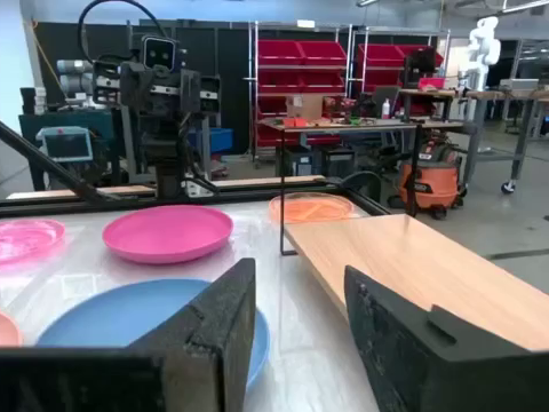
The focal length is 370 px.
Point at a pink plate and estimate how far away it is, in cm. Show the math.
Position in the image: (161, 235)
Endpoints: (104, 241), (231, 228)
Apparent span = √((231 − 104)² + (241 − 228)²) = 128 px
True span ≈ 18.1 cm
Distance from the camera = focal length × true span ÷ apparent span = 370 × 18.1 ÷ 128 = 52.3 cm
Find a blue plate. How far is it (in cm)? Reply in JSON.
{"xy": [118, 315], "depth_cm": 35.5}
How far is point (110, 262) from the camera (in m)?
0.494
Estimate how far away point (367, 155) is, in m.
3.434
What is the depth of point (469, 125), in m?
3.100
